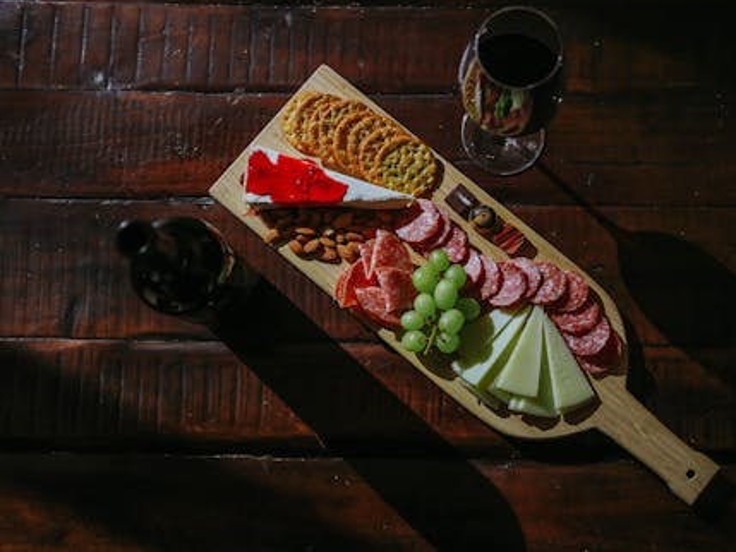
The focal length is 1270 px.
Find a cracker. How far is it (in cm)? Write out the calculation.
Pixel: (331, 126)
Opposite edges: (319, 158), (347, 100)
Size in pixels = sqrt((347 - 319)^2 + (158 - 100)^2) = 64 px
True size ≈ 5.4 cm
Depth = focal length * true size / size in pixels = 1270 * 5.4 / 64 = 107.2 cm
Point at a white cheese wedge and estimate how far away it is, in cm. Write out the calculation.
Pixel: (347, 201)
Opposite edges: (244, 180), (412, 199)
Size in pixels = sqrt((412 - 244)^2 + (199 - 180)^2) = 169 px
True size ≈ 13.9 cm
Depth = focal length * true size / size in pixels = 1270 * 13.9 / 169 = 104.5 cm
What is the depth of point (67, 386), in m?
1.067
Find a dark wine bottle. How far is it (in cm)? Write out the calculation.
Pixel: (182, 266)
Opposite edges: (117, 234), (241, 295)
Size in pixels = sqrt((241 - 117)^2 + (295 - 234)^2) = 138 px
True size ≈ 10.5 cm
Depth = focal length * true size / size in pixels = 1270 * 10.5 / 138 = 96.6 cm
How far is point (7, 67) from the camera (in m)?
1.104
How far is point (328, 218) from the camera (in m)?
1.056
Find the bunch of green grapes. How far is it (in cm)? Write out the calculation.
Pixel: (438, 306)
Opposite edges: (426, 352), (445, 252)
Size in pixels = sqrt((445 - 426)^2 + (352 - 252)^2) = 102 px
True size ≈ 8.1 cm
Depth = focal length * true size / size in pixels = 1270 * 8.1 / 102 = 100.9 cm
